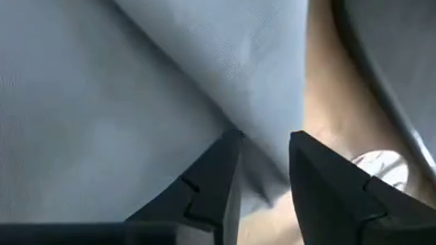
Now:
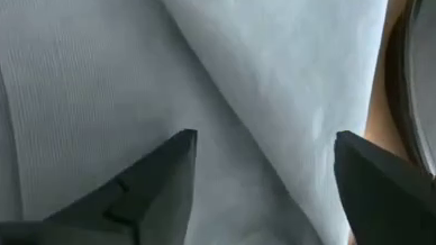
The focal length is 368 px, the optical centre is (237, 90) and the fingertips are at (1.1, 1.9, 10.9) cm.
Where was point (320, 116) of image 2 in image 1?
[247, 43]
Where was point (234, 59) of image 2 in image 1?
out of view
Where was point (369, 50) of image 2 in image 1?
out of view
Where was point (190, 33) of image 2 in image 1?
out of view
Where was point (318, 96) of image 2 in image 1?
[243, 24]
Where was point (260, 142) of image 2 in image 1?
[194, 78]
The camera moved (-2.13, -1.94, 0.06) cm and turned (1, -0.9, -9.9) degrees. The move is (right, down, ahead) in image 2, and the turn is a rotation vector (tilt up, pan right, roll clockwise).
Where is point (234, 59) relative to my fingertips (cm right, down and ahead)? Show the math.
Same point in image 1: out of view, so can't triangulate
Depth by eye ~ 11.9 cm
Right of the camera = (x - centre x) * depth / focal length = (234 - 237) * 11.9 / 368 = -0.1 cm
Down from the camera = (y - centre y) * depth / focal length = (59 - 90) * 11.9 / 368 = -1.0 cm
From the fingertips = (right, down, depth) - fingertips = (-0.1, -1.0, 11.9) - (1.1, 1.9, 10.9) = (-1.2, -2.9, 1.0) cm
Between the fingers? no
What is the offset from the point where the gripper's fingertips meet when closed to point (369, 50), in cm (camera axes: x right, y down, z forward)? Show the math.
Same point in image 1: out of view, so can't triangulate
Depth by eye ~ 15.3 cm
Right of the camera = (x - centre x) * depth / focal length = (369 - 237) * 15.3 / 368 = 5.5 cm
Down from the camera = (y - centre y) * depth / focal length = (50 - 90) * 15.3 / 368 = -1.7 cm
From the fingertips = (right, down, depth) - fingertips = (5.5, -1.7, 15.3) - (1.1, 1.9, 10.9) = (4.4, -3.6, 4.4) cm
Between the fingers? no
